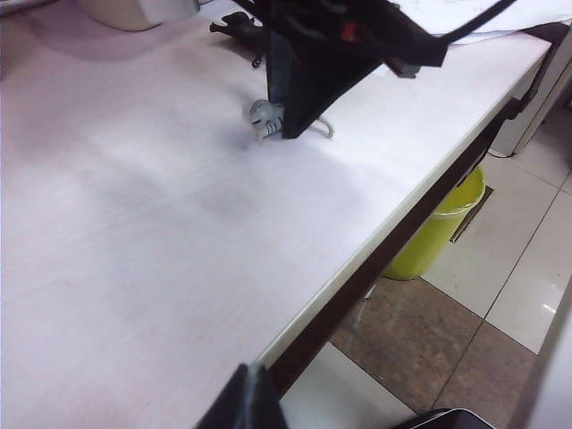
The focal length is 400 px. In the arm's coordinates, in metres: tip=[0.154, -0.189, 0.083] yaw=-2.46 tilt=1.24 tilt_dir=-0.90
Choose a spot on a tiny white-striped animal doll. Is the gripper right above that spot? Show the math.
Tiny white-striped animal doll: pixel (264, 113)
Spot straight below the gripper: below the picture
Error right in the picture ≈ -0.009 m
Error up in the picture ≈ 0.176 m
Picture right, in the arm's axes = (cos(yaw), sin(yaw)) = (cos(-2.46), sin(-2.46)) = (-0.777, -0.630)
Picture up, in the arm's axes = (-sin(yaw), cos(yaw)) = (0.630, -0.777)
Move = error right * picture right + error up * picture up = -0.009 * (-0.777, -0.630) + 0.176 * (0.630, -0.777) = (0.118, -0.131) m
Goal = tip + move = (0.154, -0.189) + (0.118, -0.131) = (0.272, -0.320) m
Distance to move = sqrt(0.118^2 + (-0.131)^2) = 0.176 m
Lined up (within 0.02 m)? 0.176 >= 0.02, so no
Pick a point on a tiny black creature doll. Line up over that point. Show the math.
Tiny black creature doll: pixel (234, 27)
Spot straight below the gripper: below the picture
Error right in the picture ≈ -0.039 m
Error up in the picture ≈ 0.284 m
Picture right, in the arm's axes = (cos(yaw), sin(yaw)) = (cos(-2.46), sin(-2.46)) = (-0.777, -0.630)
Picture up, in the arm's axes = (-sin(yaw), cos(yaw)) = (0.630, -0.777)
Move = error right * picture right + error up * picture up = -0.039 * (-0.777, -0.630) + 0.284 * (0.630, -0.777) = (0.209, -0.196) m
Goal = tip + move = (0.154, -0.189) + (0.209, -0.196) = (0.363, -0.385) m
Distance to move = sqrt(0.209^2 + (-0.196)^2) = 0.287 m
Lined up before the move (within 0.02 m)? 0.287 >= 0.02, so no
